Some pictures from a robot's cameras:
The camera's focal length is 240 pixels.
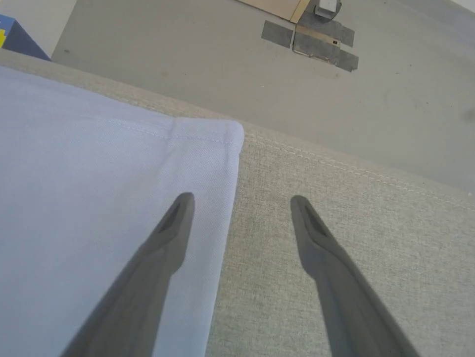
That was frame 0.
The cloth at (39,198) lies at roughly 128mm from the camera.
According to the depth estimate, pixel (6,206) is 124mm from the camera.
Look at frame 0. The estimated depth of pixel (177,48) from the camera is 585mm.
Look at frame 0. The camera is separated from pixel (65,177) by 134mm.
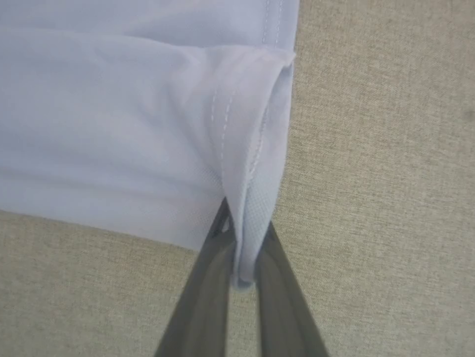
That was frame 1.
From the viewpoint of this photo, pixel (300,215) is 136mm away.
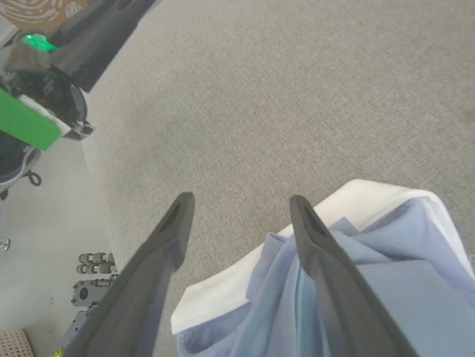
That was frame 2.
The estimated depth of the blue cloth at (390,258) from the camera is 142mm.
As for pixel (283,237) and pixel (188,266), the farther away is pixel (188,266).
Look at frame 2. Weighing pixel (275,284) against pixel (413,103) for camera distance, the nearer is pixel (275,284).
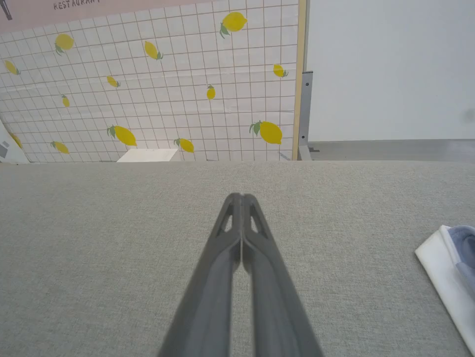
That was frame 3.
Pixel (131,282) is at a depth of 232mm.
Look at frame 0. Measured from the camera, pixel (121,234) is 134mm away.
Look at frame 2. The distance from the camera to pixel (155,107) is 292mm.
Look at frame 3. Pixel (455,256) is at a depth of 221mm.
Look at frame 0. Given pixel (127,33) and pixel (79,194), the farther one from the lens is pixel (127,33).
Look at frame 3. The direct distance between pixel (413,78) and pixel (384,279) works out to 964mm.
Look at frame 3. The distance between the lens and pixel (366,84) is 925mm.
